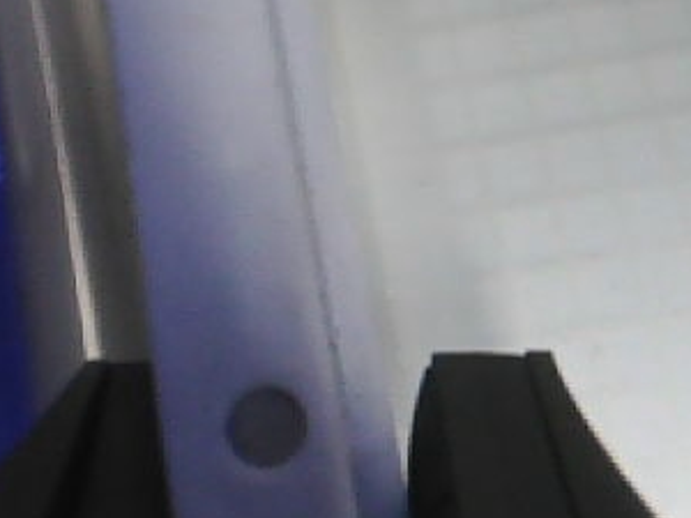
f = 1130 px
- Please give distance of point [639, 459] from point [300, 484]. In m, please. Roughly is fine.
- about 0.23 meters
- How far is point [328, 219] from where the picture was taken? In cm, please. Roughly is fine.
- about 10 centimeters
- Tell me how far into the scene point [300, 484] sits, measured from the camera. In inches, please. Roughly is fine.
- about 4 inches
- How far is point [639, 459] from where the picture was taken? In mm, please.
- about 304 millimeters
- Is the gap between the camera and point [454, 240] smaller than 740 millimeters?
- yes
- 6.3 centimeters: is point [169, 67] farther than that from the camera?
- yes
